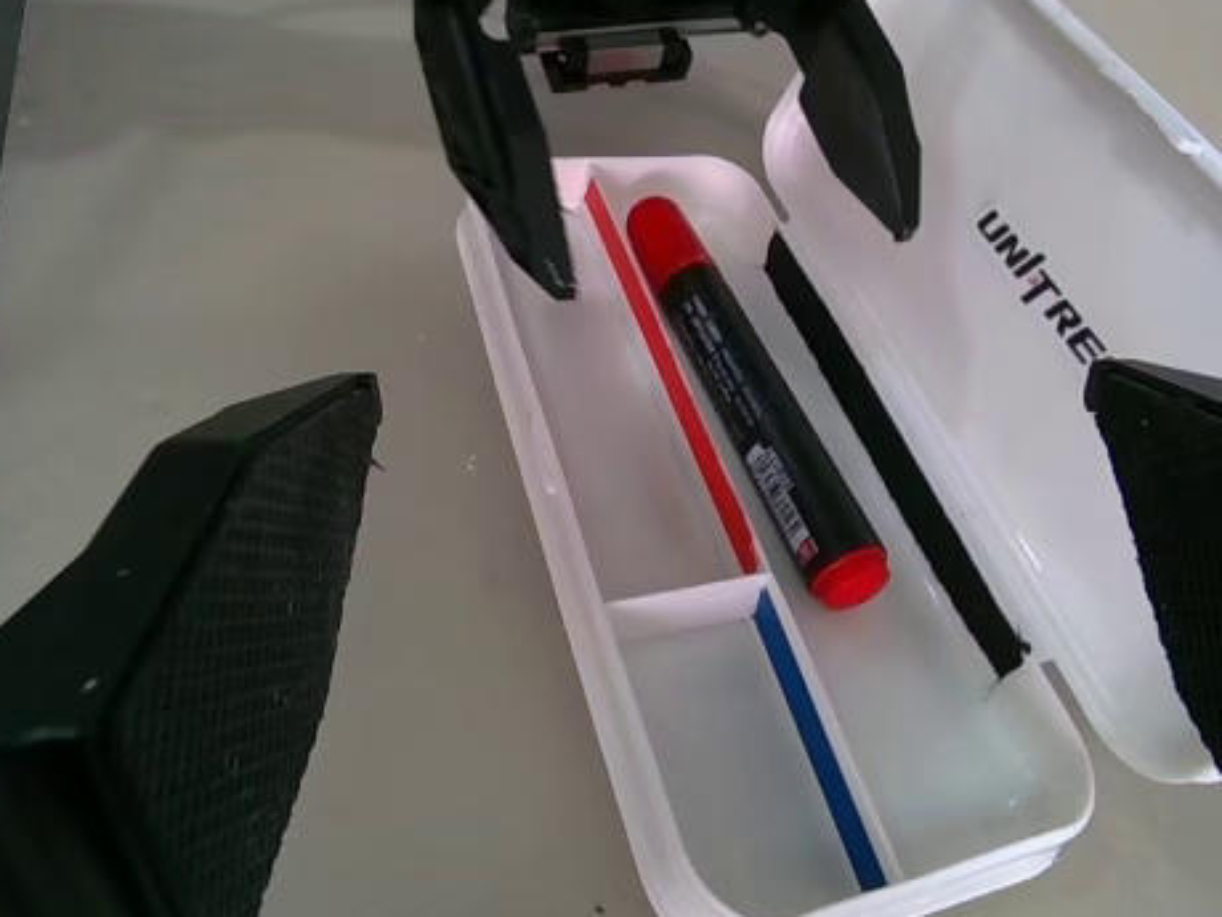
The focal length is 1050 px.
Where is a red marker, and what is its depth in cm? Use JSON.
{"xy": [750, 392], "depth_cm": 24.5}
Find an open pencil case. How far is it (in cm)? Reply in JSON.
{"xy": [947, 875], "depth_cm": 17.5}
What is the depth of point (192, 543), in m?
0.066
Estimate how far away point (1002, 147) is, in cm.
24.4
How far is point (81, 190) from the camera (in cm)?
28.1
